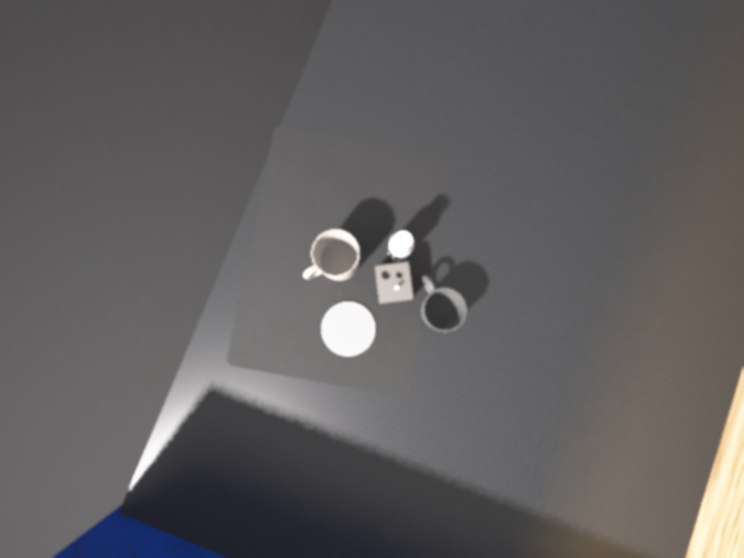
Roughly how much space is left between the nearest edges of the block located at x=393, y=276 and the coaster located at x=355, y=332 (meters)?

0.025 m

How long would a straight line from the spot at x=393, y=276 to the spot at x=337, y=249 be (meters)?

0.133 m

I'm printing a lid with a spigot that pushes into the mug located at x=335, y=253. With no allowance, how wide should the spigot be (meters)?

0.078 m

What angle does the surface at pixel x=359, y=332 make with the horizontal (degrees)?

0°

